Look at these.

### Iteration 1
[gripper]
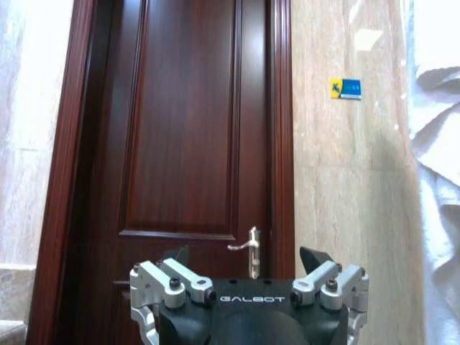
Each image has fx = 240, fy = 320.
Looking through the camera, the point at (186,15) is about 40.0 in away.

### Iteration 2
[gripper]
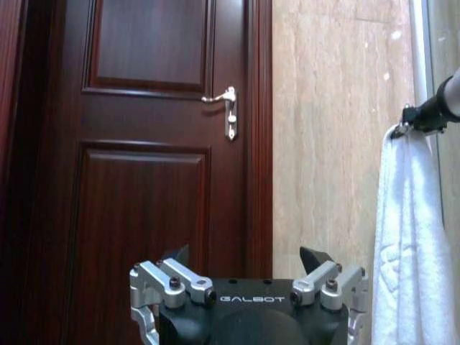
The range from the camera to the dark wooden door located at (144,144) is 30.4 in.
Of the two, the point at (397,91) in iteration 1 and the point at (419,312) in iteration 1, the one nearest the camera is the point at (419,312) in iteration 1.

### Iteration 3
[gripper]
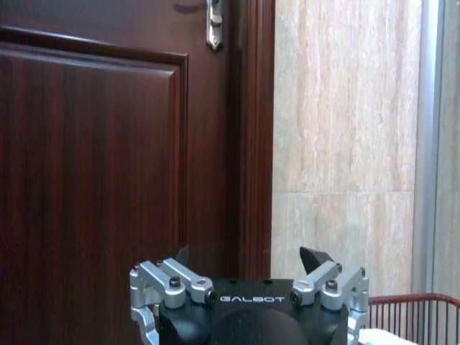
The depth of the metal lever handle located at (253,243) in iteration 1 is 33.7 in.

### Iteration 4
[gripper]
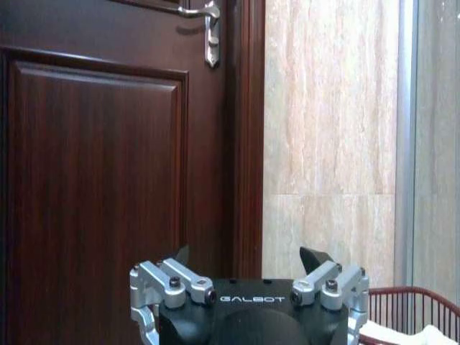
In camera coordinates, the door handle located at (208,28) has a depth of 26.3 in.
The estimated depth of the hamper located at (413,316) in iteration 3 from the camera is 24.4 in.
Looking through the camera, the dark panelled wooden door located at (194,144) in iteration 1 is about 36.4 in away.
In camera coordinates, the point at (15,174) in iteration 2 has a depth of 25.6 in.
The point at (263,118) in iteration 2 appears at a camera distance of 27.6 in.
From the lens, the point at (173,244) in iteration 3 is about 23.6 in away.
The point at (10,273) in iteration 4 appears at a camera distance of 21.7 in.
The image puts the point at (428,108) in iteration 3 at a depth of 26.5 in.
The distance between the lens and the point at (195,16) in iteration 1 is 40.0 in.
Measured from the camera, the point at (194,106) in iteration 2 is 31.5 in away.
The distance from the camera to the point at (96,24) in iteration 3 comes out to 20.7 in.
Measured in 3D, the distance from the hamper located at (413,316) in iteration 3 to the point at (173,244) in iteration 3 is 25.6 in.
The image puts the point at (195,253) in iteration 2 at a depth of 29.8 in.
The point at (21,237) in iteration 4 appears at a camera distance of 21.8 in.
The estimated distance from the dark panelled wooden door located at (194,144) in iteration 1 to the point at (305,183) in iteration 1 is 17.1 in.
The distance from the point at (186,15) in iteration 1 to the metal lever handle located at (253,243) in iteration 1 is 30.9 in.
